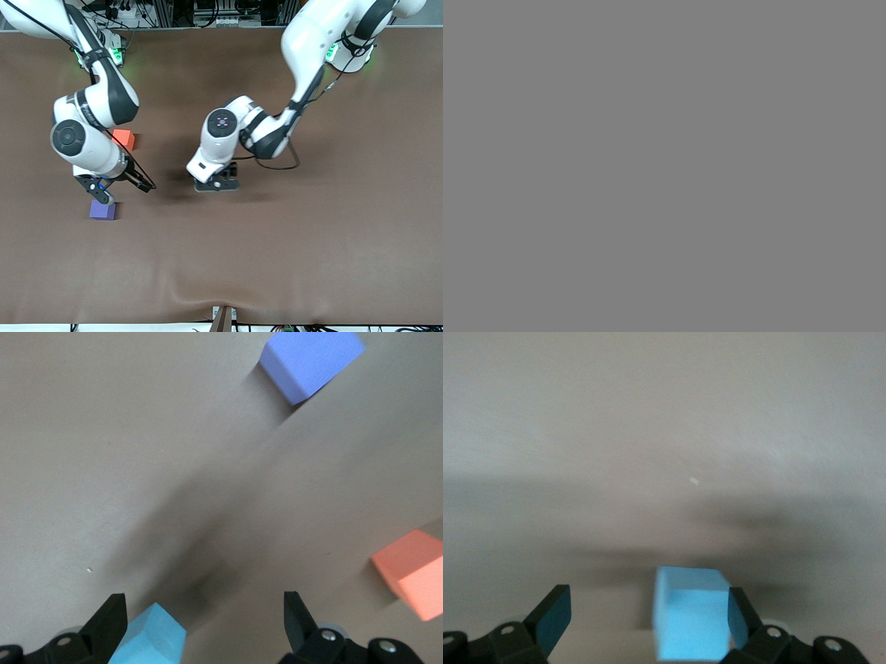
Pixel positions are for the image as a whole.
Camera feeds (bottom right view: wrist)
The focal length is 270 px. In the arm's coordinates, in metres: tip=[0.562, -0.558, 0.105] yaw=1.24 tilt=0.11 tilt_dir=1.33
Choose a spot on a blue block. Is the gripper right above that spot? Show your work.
Blue block: at (691, 612)
Where the gripper would land: (644, 557)
Gap right in the image: about 0.033 m
Gap up in the image: about -0.030 m
Image right, in the arm's axes = (cos(yaw), sin(yaw)) = (cos(1.24), sin(1.24)) = (0.325, 0.946)
Image up, in the arm's axes = (-sin(yaw), cos(yaw)) = (-0.946, 0.325)
Move = gap right * image right + gap up * image up = 0.033 * (0.325, 0.946) + (-0.030) * (-0.946, 0.325) = (0.039, 0.021) m
Target = tip + move = (0.562, -0.558) + (0.039, 0.021) = (0.601, -0.537) m
Distance to move = sqrt(0.039^2 + 0.021^2) = 0.044 m
Lined up (within 0.02 m)? 0.044 >= 0.02, so no
